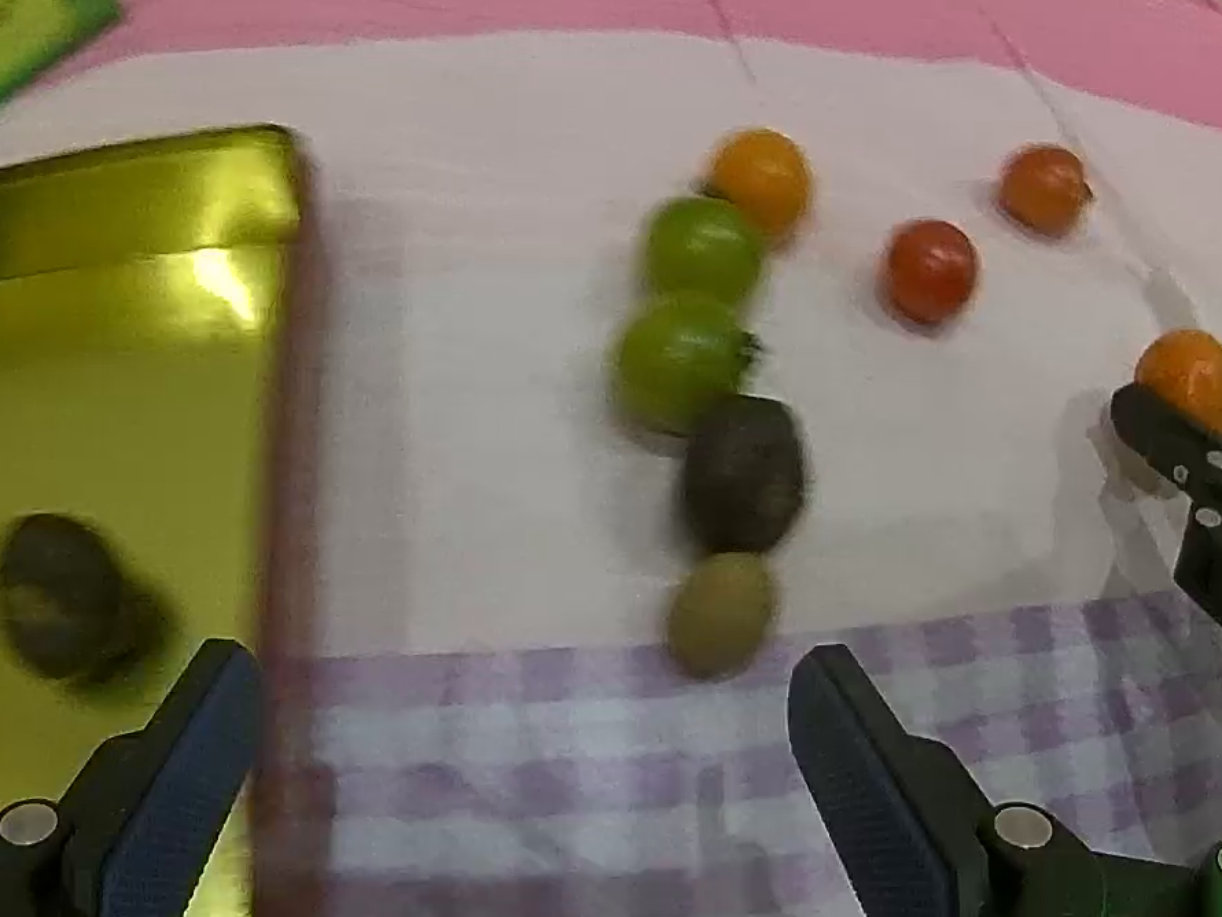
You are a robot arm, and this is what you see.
[request] If the arm carries something sideways from the small olive-coloured fruit near (721,615) to the dark fruit near (59,595), which direction does it move across the picture, left or right?
[reply] Left
[request] Working leftmost-first in the camera view, which should be grasped before the other, the dark fruit near (59,595) or the small olive-coloured fruit near (721,615)?
[reply] The dark fruit
